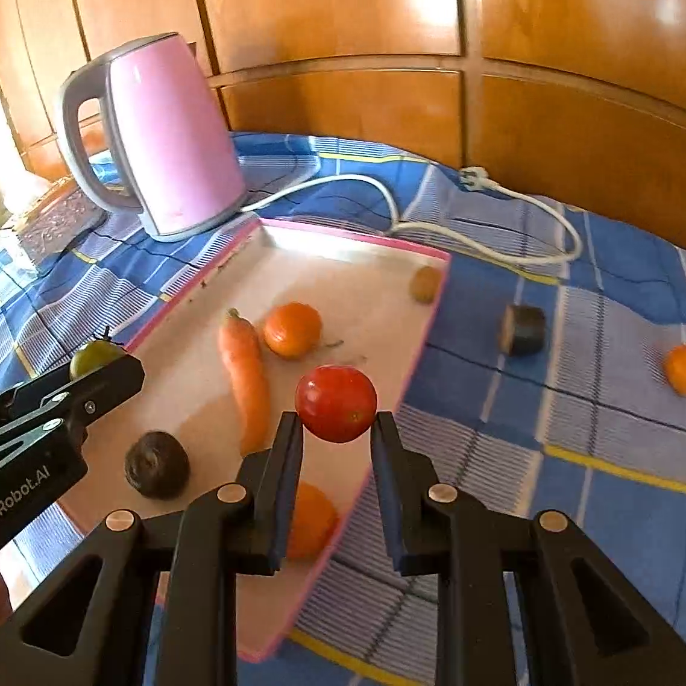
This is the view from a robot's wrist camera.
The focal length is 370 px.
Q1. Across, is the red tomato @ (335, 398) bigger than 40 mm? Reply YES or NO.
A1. NO

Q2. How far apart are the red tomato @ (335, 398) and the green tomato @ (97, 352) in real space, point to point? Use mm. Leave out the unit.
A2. 117

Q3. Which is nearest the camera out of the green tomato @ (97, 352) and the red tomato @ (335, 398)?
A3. red tomato

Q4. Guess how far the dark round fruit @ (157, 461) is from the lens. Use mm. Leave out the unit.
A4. 184

